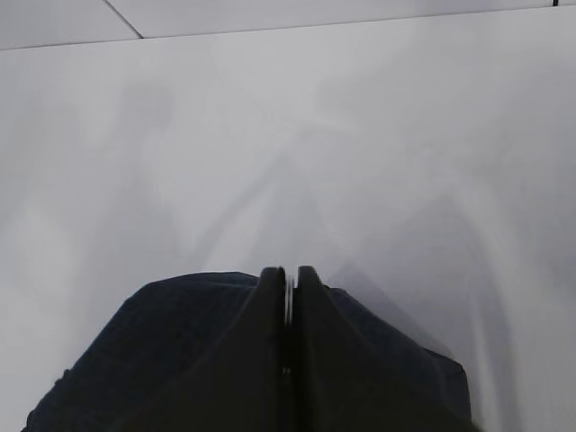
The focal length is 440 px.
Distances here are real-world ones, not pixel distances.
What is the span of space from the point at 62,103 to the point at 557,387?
1.726 feet

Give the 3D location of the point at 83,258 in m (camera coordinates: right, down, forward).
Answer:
(-0.190, 0.054, 0.408)

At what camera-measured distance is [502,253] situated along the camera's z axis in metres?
0.276

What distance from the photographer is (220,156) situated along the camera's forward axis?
393 millimetres

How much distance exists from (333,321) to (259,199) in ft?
0.900

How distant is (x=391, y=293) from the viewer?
0.945 ft

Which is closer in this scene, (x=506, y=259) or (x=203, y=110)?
(x=506, y=259)

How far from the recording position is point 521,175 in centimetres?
29.0

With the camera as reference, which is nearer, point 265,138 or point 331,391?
point 331,391

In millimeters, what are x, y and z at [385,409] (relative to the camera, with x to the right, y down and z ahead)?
(13, 29, 61)

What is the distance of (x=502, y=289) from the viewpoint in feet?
0.875

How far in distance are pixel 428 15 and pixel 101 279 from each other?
1.177 feet

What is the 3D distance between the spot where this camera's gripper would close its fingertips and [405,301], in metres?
0.183

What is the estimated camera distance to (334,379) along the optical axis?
0.070 metres

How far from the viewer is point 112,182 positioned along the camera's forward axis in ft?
1.409

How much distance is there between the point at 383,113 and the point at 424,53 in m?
0.060

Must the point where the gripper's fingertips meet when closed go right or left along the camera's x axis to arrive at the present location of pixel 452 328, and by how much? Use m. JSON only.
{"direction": "right", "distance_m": 0.099}

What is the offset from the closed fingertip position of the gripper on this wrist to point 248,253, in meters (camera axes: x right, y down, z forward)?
(-0.031, 0.016, 0.222)

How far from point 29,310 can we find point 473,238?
1.263ft

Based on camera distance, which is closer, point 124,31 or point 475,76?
point 475,76

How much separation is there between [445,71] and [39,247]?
0.403m

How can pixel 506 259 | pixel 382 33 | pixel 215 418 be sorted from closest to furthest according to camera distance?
pixel 215 418 < pixel 506 259 < pixel 382 33

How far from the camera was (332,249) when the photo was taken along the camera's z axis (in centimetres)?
31.8

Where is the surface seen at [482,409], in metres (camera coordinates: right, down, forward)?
(0.107, 0.117, 0.248)

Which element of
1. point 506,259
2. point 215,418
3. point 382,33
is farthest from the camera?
point 382,33

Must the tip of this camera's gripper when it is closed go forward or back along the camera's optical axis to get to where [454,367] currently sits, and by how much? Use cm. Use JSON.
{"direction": "forward", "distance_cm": 14.0}

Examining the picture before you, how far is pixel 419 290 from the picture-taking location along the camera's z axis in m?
0.283
